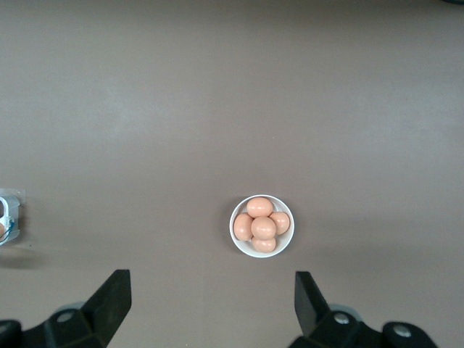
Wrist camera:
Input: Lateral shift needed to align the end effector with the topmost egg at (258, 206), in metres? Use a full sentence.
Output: With respect to the gripper tips, the lateral displacement of the topmost egg at (258, 206) is 0.059 metres to the right.
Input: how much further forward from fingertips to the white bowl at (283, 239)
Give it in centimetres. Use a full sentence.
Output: Projected onto the approach axis, the distance from the fingertips to the white bowl at (283, 239) comes to 35.4 centimetres.
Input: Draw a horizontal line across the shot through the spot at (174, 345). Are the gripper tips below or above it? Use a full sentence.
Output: In the shot, the gripper tips are above the spot at (174, 345).
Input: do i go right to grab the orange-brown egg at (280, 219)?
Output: Yes.
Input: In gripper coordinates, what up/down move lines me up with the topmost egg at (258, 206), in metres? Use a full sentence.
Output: The up/down offset of the topmost egg at (258, 206) from the tool axis, in the gripper's own frame, is 0.037 metres down.
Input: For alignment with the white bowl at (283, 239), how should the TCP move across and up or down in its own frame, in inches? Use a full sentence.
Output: The sideways and vertical offset from the gripper's axis to the white bowl at (283, 239) is 4.2 inches to the right and 4.1 inches down.
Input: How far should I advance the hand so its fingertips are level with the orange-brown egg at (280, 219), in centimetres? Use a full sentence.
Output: The approach-axis offset between the TCP and the orange-brown egg at (280, 219) is 34.6 centimetres.
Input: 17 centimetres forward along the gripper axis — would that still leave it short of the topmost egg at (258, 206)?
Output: Yes.
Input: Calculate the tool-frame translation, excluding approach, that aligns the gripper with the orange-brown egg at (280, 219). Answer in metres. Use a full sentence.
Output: The alignment correction needed for the orange-brown egg at (280, 219) in the gripper's own frame is 0.101 metres to the right and 0.062 metres down.
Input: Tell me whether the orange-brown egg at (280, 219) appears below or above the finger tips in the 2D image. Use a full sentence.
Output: The orange-brown egg at (280, 219) appears above the finger tips in the 2D image.
